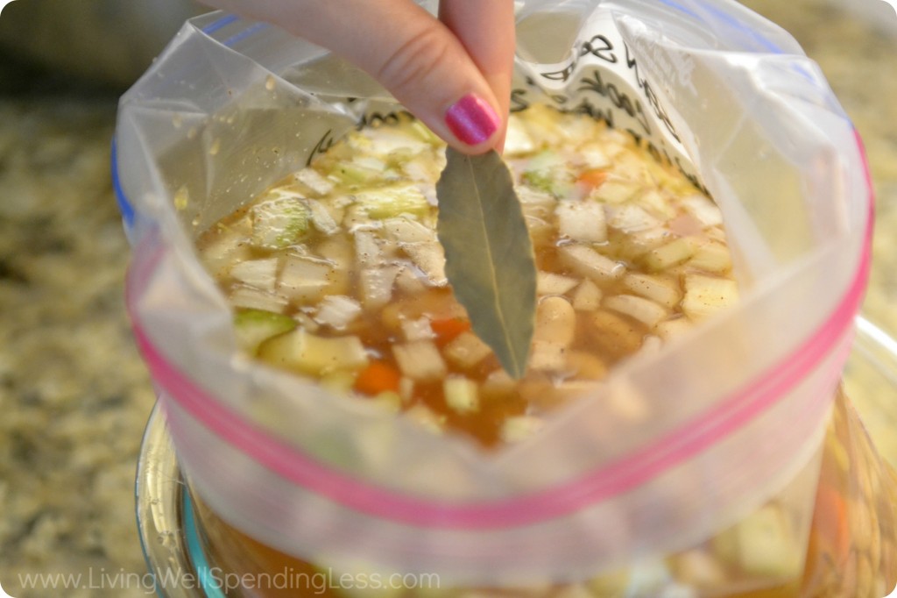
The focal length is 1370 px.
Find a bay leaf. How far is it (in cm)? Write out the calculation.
Pixel: (488, 253)
Edge pixels: (464, 154), (517, 377)
Apparent span = sqrt((517 - 464)**2 + (377 - 154)**2) = 229 px
Physical span ~ 5.8 cm
Depth = focal length * physical span / apparent span = 1370 * 5.8 / 229 = 34.7 cm
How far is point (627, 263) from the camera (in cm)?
39.7
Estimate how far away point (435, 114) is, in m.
0.363
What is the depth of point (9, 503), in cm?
43.5
